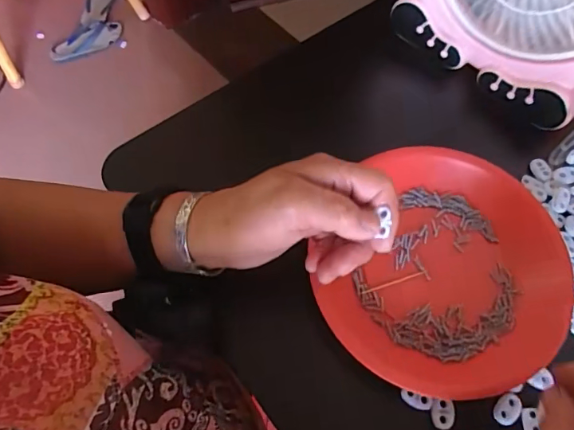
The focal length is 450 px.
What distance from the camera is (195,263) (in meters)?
0.28

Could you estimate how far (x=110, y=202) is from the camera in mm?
319

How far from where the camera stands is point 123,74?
58.01 inches

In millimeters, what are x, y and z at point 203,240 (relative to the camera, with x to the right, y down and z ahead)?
(-49, 15, 264)

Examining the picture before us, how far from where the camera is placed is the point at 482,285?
35.0 cm

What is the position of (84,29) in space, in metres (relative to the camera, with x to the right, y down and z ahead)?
(-0.670, -0.616, 1.489)

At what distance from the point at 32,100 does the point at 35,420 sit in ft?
4.85

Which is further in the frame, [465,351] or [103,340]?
[465,351]

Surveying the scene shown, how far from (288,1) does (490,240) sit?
4.746ft

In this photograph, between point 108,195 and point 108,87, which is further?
point 108,87

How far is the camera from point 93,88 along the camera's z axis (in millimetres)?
1466

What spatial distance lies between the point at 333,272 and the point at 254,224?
0.07m

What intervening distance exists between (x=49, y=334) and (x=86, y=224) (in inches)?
4.25

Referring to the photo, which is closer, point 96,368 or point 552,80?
point 96,368

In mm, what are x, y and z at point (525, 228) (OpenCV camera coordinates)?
(197, 12, 363)

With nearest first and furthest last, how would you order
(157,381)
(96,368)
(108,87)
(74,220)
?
(96,368) < (157,381) < (74,220) < (108,87)

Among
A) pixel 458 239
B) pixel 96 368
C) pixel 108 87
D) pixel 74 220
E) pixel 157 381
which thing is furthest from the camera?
pixel 108 87

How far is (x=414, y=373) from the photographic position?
11.96 inches

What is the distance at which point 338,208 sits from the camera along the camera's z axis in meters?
0.25

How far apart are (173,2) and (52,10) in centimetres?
39.8

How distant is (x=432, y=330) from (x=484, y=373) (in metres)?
0.04

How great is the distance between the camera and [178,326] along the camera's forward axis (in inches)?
11.40

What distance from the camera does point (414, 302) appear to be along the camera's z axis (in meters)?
0.35
